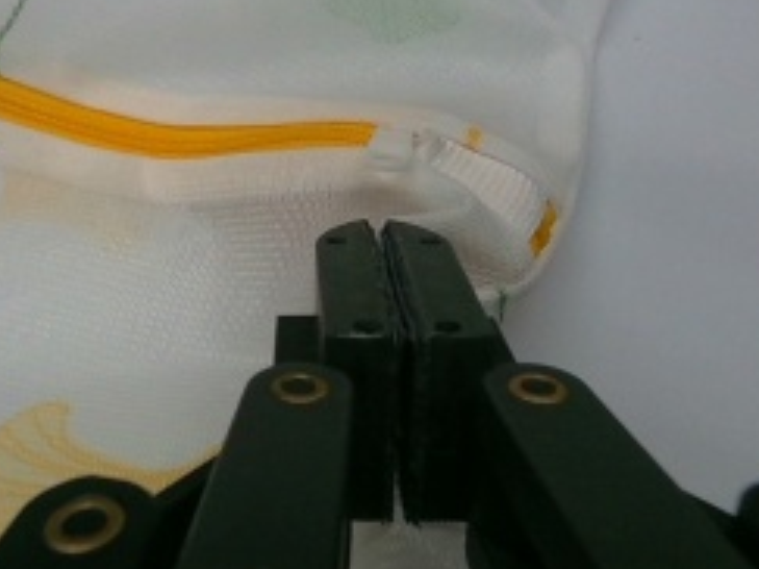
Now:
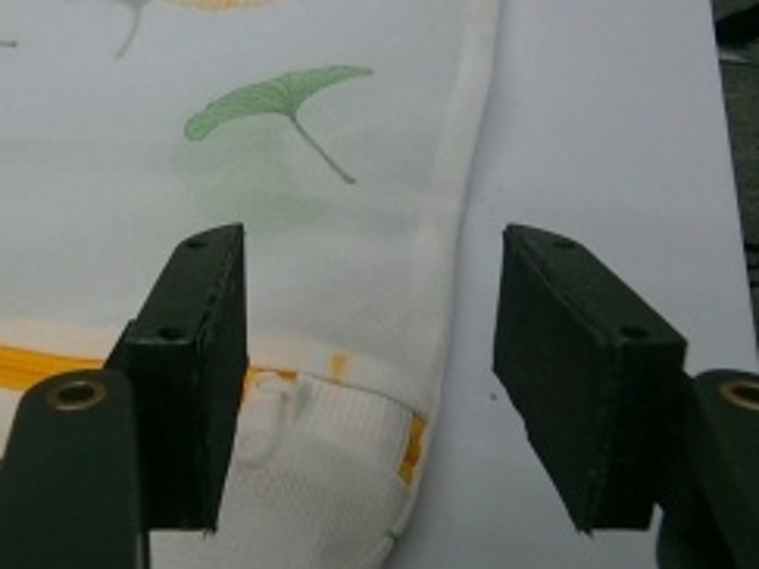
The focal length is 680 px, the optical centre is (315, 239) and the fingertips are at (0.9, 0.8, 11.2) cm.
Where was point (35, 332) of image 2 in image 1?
[134, 99]
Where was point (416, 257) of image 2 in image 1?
[553, 76]
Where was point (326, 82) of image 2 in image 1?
out of view
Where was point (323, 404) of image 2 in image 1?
[457, 158]
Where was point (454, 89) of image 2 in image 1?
out of view
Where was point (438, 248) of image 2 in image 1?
[578, 69]
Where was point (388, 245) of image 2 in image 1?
[527, 56]
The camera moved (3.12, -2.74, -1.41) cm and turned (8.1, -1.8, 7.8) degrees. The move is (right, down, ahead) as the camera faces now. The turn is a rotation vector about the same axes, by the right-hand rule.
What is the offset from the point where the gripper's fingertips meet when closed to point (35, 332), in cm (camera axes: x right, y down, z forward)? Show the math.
In image 1: (134, 99)
Lens distortion: small
Corrected for the turn = (134, 99) rotated by (-8.1, 1.8, -7.8) degrees = (149, 221)
Disparity in x = 149 - 35 = 114 px
Pixels from centre = 149 - 315 = -166 px
Depth = (focal length * move right - pixels from centre * move ahead) / disparity = (680 * 3.12 - (-166) * (-1.41)) / 114 = (2121.6 - 234.06) / 114 = 1887.54 / 114 = 16.6 cm
Right of the camera = (x - centre x) * depth / focal length = (35 - 315) * 16.6 / 680 = -6.8 cm
Down from the camera = (y - centre y) * depth / focal length = (332 - 239) * 16.6 / 680 = 2.3 cm
From the fingertips = (right, down, depth) - fingertips = (-6.8, 2.3, 16.6) - (0.9, 0.8, 11.2) = (-7.7, 1.5, 5.4) cm
Between the fingers? no
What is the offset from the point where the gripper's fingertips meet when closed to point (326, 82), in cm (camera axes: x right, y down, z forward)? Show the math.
In image 1: out of view, so can't triangulate
Estimated depth ~ 21.3 cm
Right of the camera = (x - centre x) * depth / focal length = (326 - 315) * 21.3 / 680 = 0.3 cm
Down from the camera = (y - centre y) * depth / focal length = (82 - 239) * 21.3 / 680 = -4.9 cm
From the fingertips = (right, down, depth) - fingertips = (0.3, -4.9, 21.3) - (0.9, 0.8, 11.2) = (-0.6, -5.7, 10.1) cm
Between the fingers? no
